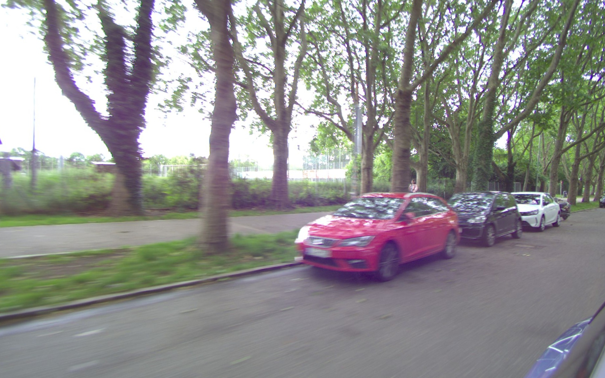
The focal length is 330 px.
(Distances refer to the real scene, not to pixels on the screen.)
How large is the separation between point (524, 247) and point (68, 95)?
14.3 meters

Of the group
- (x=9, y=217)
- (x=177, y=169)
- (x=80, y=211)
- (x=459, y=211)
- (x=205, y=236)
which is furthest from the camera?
(x=177, y=169)

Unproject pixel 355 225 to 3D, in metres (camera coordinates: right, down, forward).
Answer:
(0.91, 0.60, 5.64)

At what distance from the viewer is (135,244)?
753 centimetres

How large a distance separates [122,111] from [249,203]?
7.41 m

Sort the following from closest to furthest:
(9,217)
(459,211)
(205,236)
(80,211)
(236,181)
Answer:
1. (205,236)
2. (459,211)
3. (9,217)
4. (80,211)
5. (236,181)

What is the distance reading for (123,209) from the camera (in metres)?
11.9

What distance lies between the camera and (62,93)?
34.9ft

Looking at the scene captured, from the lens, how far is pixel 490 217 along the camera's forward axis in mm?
8923

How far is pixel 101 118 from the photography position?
11308 millimetres

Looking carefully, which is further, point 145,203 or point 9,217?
point 145,203

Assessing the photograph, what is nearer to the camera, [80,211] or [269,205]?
[80,211]

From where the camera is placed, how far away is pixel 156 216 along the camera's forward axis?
39.3 ft

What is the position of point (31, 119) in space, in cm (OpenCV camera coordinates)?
(-1047, -257, 1241)

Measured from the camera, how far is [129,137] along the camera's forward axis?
11927mm

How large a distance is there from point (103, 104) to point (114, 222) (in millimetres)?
4388

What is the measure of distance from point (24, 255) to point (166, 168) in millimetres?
8345

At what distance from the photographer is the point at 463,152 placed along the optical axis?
31356 mm

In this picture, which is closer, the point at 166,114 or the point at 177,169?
the point at 177,169

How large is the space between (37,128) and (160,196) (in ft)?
17.4

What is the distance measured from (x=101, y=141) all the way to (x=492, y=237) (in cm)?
1282

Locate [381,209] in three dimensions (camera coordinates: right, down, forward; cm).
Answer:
(182, 46, 762)

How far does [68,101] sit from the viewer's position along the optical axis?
10.8 meters
